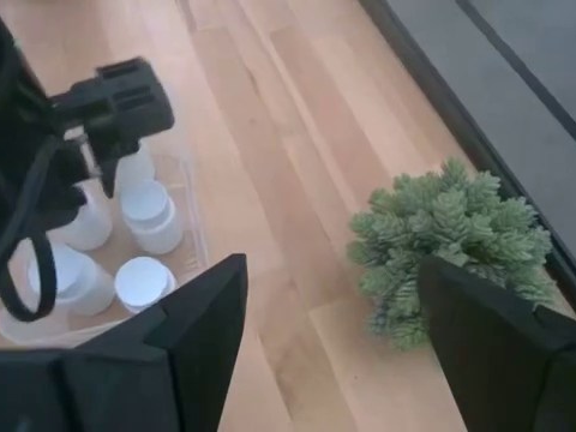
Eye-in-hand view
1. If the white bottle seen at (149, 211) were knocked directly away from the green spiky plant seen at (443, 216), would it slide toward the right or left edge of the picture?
left
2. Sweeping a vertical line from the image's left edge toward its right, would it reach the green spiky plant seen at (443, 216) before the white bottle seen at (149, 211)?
no
